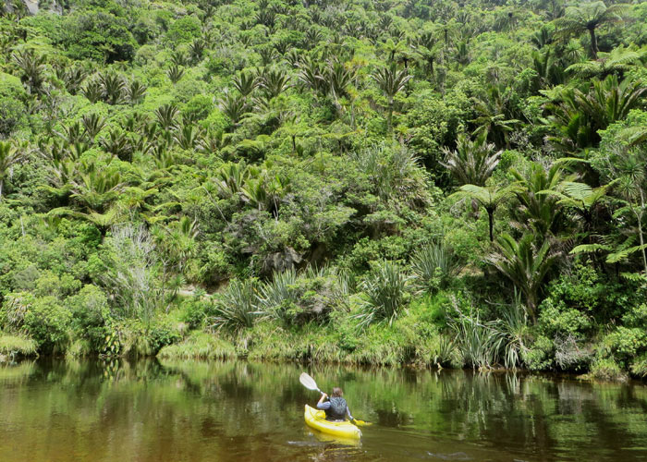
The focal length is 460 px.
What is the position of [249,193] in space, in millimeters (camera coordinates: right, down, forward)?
(-3649, -1836, 22578)

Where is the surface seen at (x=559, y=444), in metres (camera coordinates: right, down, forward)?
(3.67, 3.33, 7.16)

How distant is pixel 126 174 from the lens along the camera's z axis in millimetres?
27703

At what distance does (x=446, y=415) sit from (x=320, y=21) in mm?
64831

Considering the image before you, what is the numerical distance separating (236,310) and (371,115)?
1626cm

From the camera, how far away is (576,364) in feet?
43.4

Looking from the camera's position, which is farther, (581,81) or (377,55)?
(377,55)

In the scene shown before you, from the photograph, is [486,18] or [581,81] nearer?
[581,81]

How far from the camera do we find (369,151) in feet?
72.6

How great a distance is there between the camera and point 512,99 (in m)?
24.9

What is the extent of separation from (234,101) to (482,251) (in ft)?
84.5

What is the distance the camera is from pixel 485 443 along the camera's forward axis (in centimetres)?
736

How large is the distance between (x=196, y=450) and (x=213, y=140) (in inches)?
1084

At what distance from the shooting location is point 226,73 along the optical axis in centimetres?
4869

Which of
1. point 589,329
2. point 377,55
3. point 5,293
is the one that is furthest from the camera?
point 377,55

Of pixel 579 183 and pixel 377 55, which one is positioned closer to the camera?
pixel 579 183

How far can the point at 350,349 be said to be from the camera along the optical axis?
53.9 ft

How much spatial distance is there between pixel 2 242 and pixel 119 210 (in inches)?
214

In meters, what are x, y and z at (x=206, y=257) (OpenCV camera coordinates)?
(-5.95, 1.34, 23.42)

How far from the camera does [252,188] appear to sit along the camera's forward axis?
22.6 metres

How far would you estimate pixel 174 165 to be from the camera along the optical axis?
95.9ft

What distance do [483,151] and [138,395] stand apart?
1676cm

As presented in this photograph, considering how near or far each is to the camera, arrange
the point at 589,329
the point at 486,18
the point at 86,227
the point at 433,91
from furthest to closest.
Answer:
the point at 486,18 → the point at 433,91 → the point at 86,227 → the point at 589,329
